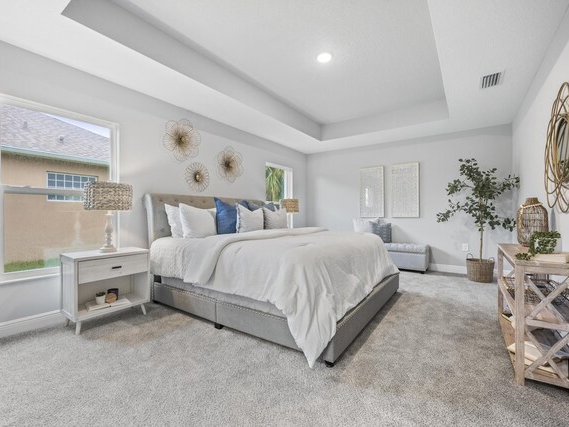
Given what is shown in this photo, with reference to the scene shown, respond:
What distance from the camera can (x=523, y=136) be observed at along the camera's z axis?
335 centimetres

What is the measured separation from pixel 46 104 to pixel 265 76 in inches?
88.1

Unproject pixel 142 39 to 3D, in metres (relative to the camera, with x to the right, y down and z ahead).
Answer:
(-1.24, -1.53, 2.47)

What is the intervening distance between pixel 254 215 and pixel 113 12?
92.6 inches

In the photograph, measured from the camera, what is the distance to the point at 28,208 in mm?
2565

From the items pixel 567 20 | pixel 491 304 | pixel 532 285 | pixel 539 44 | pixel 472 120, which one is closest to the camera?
pixel 532 285

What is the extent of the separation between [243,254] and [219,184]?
2273 millimetres

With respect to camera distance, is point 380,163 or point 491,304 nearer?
point 491,304

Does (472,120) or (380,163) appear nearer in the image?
(472,120)

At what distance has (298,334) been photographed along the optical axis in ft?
6.03

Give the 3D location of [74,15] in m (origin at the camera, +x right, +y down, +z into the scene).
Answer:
(-1.52, -1.44, 2.06)

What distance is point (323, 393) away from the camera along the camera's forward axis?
1.56 metres

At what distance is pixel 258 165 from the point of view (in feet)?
16.6

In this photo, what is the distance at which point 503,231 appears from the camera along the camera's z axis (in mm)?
4273

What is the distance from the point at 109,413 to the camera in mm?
1446

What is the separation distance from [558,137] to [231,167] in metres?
3.81

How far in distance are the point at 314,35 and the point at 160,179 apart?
241cm

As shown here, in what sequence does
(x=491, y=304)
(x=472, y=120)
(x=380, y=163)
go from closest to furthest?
(x=491, y=304), (x=472, y=120), (x=380, y=163)

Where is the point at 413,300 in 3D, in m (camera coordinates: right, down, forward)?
(1.50, 1.01, 3.17)

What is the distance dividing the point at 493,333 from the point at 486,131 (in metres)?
3.52

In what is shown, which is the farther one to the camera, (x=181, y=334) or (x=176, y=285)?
(x=176, y=285)

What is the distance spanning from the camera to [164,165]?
3.57 meters

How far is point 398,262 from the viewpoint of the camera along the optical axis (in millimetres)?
4743
